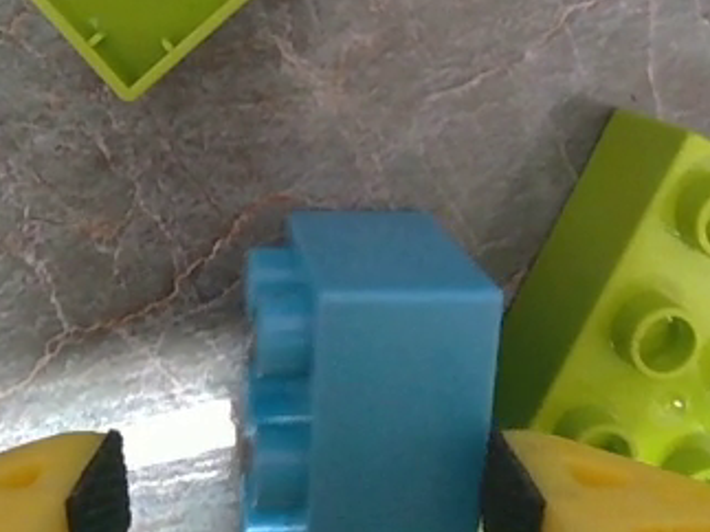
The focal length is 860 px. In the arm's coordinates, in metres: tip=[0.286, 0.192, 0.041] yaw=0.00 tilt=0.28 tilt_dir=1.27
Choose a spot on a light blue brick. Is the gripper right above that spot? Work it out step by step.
Light blue brick: at (381, 418)
Going straight down, the gripper lands at: (304, 469)
Error right in the image ≈ 0.007 m
Error up in the image ≈ 0.009 m
Image right, in the arm's axes = (cos(yaw), sin(yaw)) = (cos(0.00), sin(0.00)) = (1.000, 0.000)
Image up, in the arm's axes = (-sin(yaw), cos(yaw)) = (0.000, 1.000)
Move = error right · image right + error up · image up = 0.007 · (1.000, 0.000) + 0.009 · (0.000, 1.000) = (0.007, 0.009) m
Goal = tip + move = (0.286, 0.192) + (0.007, 0.009) = (0.293, 0.201) m
Distance to move = √(0.007² + 0.009²) = 0.011 m
Lined up (within 0.02 m)? 0.011 < 0.02, so yes
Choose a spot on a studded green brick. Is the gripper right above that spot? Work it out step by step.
Studded green brick: at (689, 306)
Going straight down, the gripper lands at: (304, 469)
Error right in the image ≈ 0.048 m
Error up in the image ≈ 0.013 m
Image right, in the arm's axes = (cos(yaw), sin(yaw)) = (cos(0.00), sin(0.00)) = (1.000, 0.000)
Image up, in the arm's axes = (-sin(yaw), cos(yaw)) = (0.000, 1.000)
Move = error right · image right + error up · image up = 0.048 · (1.000, 0.000) + 0.013 · (0.000, 1.000) = (0.048, 0.013) m
Goal = tip + move = (0.286, 0.192) + (0.048, 0.013) = (0.334, 0.205) m
Distance to move = √(0.048² + 0.013²) = 0.050 m
Lined up (within 0.02 m)? 0.050 ≥ 0.02, so no
